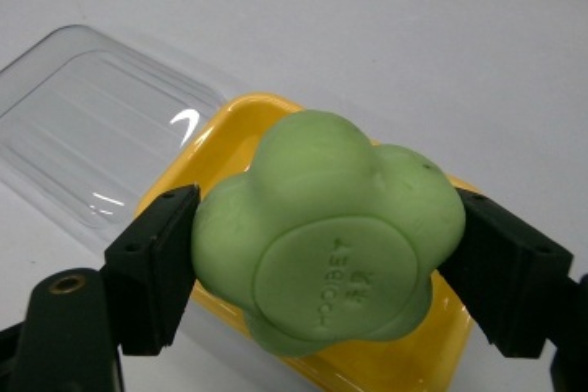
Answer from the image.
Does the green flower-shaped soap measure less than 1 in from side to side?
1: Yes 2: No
2
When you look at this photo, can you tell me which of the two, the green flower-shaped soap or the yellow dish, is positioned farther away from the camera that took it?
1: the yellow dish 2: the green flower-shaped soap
1
